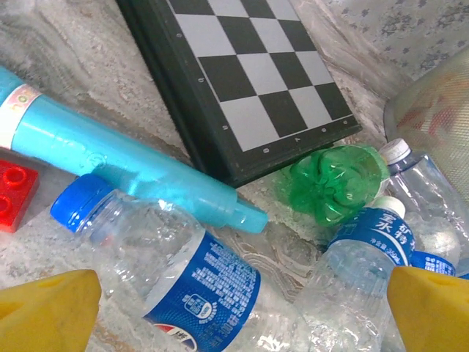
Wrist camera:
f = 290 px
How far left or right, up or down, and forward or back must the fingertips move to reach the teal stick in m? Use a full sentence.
Using the gripper's own axes, the move from the fingertips to the teal stick is 0.064 metres left, 0.005 metres up and 0.085 metres forward.
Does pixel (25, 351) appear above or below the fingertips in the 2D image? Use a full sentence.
In the 2D image, pixel (25, 351) is below the fingertips.
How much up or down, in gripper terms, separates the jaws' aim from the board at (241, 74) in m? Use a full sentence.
In the tool frame, the up-or-down offset from the tool line to the board is 0.046 metres up.
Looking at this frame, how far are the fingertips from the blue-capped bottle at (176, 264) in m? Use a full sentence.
The blue-capped bottle at (176, 264) sits 0.058 metres from the gripper's fingertips.
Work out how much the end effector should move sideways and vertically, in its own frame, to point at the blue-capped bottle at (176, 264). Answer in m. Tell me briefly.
Shift 0.032 metres left and 0.028 metres down.
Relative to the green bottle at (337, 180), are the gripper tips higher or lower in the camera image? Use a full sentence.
The gripper tips are lower in the camera image.
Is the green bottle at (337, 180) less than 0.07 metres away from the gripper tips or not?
no
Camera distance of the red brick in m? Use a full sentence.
In camera coordinates, the red brick has a depth of 0.145 metres.
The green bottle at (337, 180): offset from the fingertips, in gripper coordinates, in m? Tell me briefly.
It's 0.071 metres right, 0.023 metres down and 0.123 metres forward.
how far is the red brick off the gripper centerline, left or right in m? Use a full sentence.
The left/right displacement of the red brick relative to the tool tip is 0.115 metres left.
